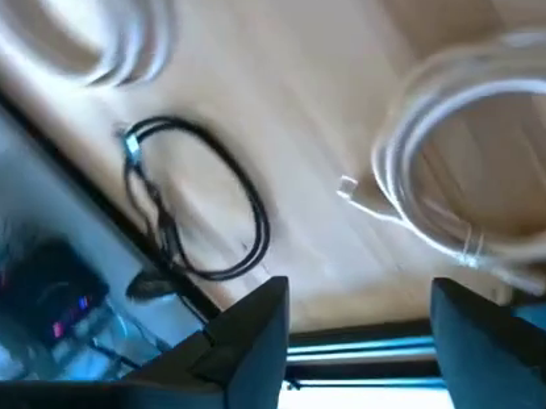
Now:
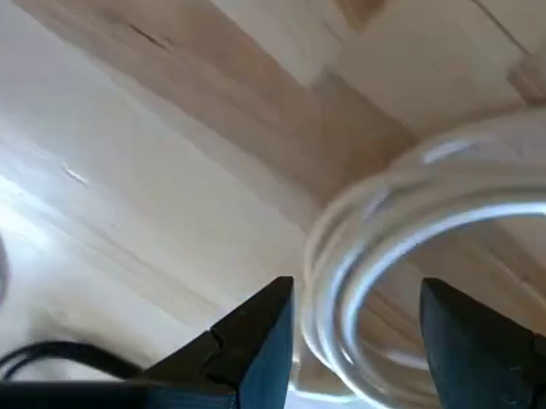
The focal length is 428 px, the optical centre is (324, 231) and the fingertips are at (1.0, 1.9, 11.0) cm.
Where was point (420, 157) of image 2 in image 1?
[502, 39]
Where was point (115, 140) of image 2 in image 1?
out of view
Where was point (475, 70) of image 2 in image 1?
out of view
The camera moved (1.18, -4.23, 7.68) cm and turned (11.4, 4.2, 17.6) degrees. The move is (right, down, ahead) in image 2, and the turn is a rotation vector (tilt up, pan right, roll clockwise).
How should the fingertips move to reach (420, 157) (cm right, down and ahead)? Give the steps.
Match in image 1: (502, 39)
Lens distortion: small
With the camera's turn undone = (502, 39) rotated by (-11.4, -4.2, -17.6) degrees = (408, 101)
Disparity in y = 101 − 157 = -56 px
Pixels from centre = 101 − 231 = -130 px
Depth = (focal length × move down − pixels from centre × move ahead) / disparity = (428 × (-4.23) − (-130) × 7.68) / (-56) = (-1810.44 − (-998.4)) / (-56) = -812.04 / (-56) = 14.5 cm
Right of the camera = (x − centre x) × depth / focal length = (420 − 324) × 14.5 / 428 = 3.3 cm
Down from the camera = (y − centre y) × depth / focal length = (157 − 231) × 14.5 / 428 = -2.5 cm
Offset = (right, down, depth) − fingertips = (3.3, -2.5, 14.5) − (1.0, 1.9, 11.0) = (2.3, -4.4, 3.5) cm
Is that point where the fingertips would close? no
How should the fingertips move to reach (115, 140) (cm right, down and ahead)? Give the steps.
Match in image 1: out of view, so can't triangulate
Depth by eye ≈ 15.6 cm
Right of the camera = (x − centre x) × depth / focal length = (115 − 324) × 15.6 / 428 = -7.6 cm
Down from the camera = (y − centre y) × depth / focal length = (140 − 231) × 15.6 / 428 = -3.3 cm
Offset = (right, down, depth) − fingertips = (-7.6, -3.3, 15.6) − (1.0, 1.9, 11.0) = (-8.6, -5.2, 4.6) cm
Is that point where the fingertips would close? no
